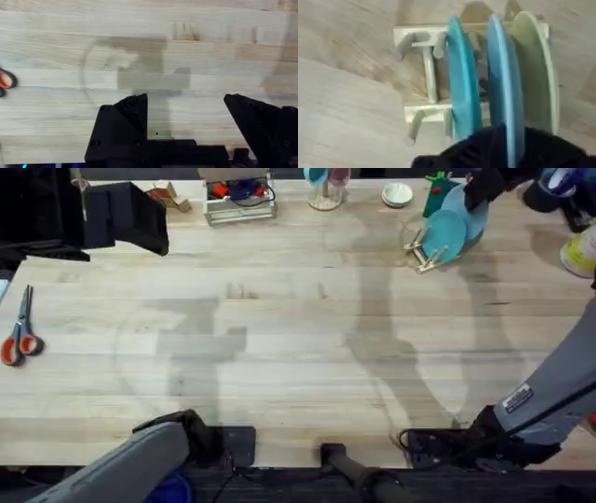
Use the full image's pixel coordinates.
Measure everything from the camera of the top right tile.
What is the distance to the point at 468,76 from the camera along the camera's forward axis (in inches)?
8.22

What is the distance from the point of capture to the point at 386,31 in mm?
319

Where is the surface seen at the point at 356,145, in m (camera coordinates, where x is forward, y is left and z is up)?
(0.354, 0.083, -0.058)

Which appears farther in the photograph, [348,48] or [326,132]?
[326,132]

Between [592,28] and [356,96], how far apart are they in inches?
8.53

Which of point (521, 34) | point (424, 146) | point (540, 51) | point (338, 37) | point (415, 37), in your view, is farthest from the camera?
point (424, 146)

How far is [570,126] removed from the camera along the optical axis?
1.096 feet

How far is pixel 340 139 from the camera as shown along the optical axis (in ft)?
1.158

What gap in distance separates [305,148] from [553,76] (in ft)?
0.828

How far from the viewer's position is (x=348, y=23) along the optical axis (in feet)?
1.046

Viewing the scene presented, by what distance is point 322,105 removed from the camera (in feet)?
1.127

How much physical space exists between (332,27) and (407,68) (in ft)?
0.219

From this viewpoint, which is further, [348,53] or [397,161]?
[397,161]

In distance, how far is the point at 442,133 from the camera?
1.129 feet

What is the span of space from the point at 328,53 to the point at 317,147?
9.1 cm

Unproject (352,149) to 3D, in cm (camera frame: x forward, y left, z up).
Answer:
(35.6, 8.6, -6.2)

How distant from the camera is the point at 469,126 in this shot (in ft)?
0.720
